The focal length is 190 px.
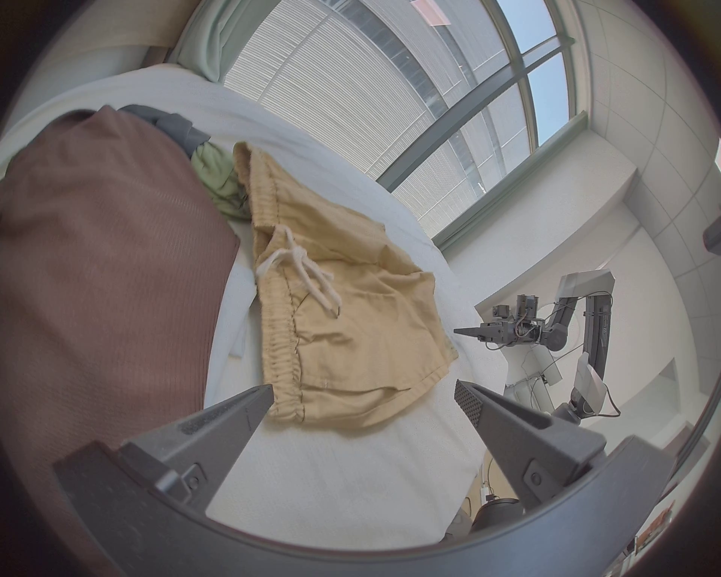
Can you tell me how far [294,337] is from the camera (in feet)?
0.52

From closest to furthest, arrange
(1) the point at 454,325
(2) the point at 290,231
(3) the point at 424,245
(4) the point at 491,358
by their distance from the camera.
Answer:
(2) the point at 290,231 < (1) the point at 454,325 < (4) the point at 491,358 < (3) the point at 424,245

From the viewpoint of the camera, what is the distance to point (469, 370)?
0.43 m

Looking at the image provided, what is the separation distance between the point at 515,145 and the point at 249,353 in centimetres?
257.3

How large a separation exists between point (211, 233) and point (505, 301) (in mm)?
2798

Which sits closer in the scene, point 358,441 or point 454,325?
point 358,441

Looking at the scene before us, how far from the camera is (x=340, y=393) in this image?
0.16 meters

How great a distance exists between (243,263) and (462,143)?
1.84 meters

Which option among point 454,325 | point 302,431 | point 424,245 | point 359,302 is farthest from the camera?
point 424,245

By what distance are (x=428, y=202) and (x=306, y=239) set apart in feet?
5.79

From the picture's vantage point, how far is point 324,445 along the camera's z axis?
125 millimetres

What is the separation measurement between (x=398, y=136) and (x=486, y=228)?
1390mm

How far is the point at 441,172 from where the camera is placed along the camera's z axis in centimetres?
142.6

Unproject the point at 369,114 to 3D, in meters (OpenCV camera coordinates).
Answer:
(0.060, -1.087, 0.949)

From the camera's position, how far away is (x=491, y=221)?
5.932ft

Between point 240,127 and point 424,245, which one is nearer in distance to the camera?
point 240,127

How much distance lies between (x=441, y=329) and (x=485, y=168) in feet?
6.45

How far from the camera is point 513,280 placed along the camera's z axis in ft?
5.51

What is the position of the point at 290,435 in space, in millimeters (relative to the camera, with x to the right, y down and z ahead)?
(-51, 107, 116)

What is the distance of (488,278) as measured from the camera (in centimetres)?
183.4

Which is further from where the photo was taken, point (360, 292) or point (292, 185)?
point (360, 292)

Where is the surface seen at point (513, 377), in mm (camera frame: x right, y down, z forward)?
(2065, 1190, 2051)

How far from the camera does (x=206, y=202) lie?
0.16 m
